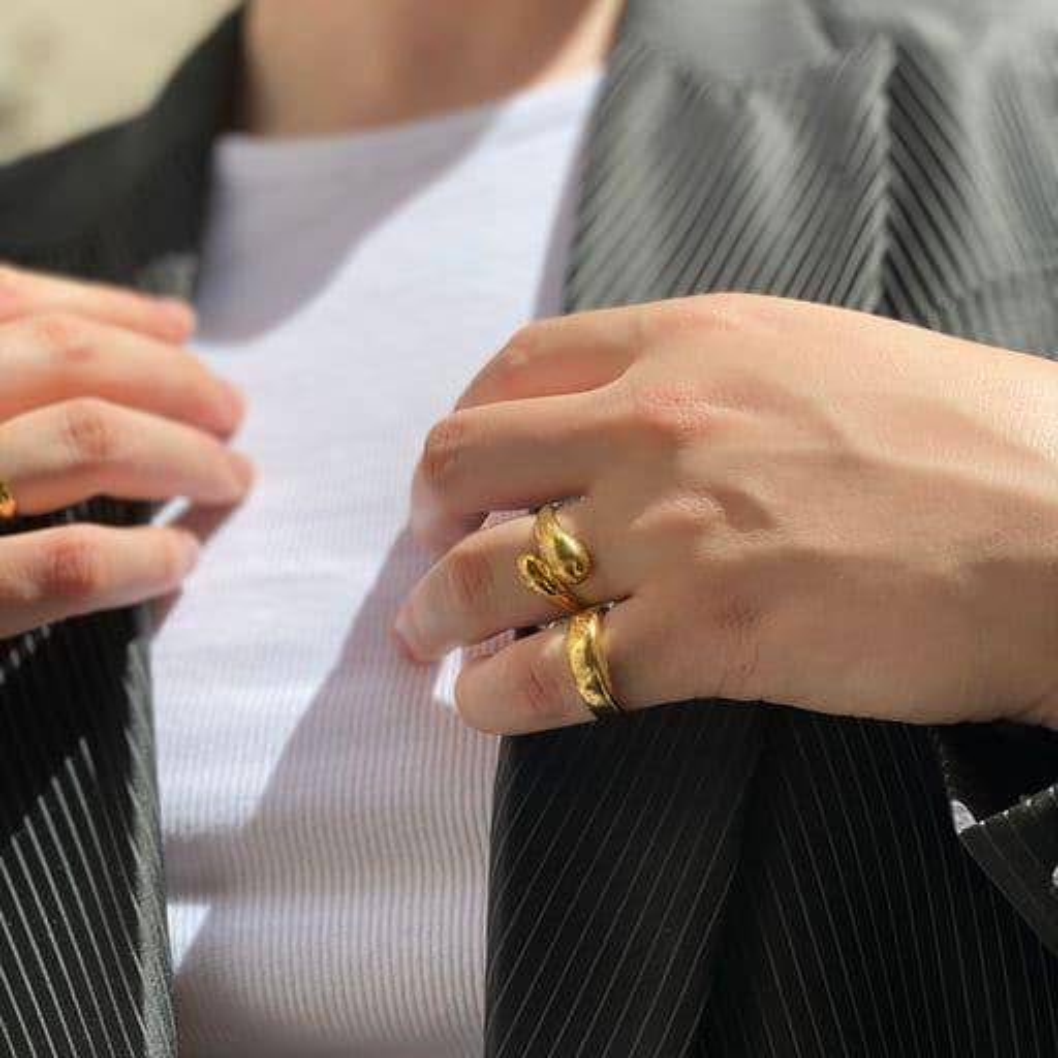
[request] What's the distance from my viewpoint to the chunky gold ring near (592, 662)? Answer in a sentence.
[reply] From the lens, the chunky gold ring near (592, 662) is about 40.3 cm away.
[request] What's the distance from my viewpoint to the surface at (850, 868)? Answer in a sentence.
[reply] From the lens, the surface at (850, 868) is about 41.4 cm away.
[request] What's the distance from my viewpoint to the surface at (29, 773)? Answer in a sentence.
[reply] From the lens, the surface at (29, 773) is about 45.9 cm away.
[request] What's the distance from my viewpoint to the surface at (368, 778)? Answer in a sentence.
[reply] From the lens, the surface at (368, 778) is about 45.6 cm away.
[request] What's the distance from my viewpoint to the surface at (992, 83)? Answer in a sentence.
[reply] From the lens, the surface at (992, 83) is about 50.2 cm away.
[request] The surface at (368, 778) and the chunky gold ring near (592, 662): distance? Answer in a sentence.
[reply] Between the surface at (368, 778) and the chunky gold ring near (592, 662), the distance is 7.4 cm.
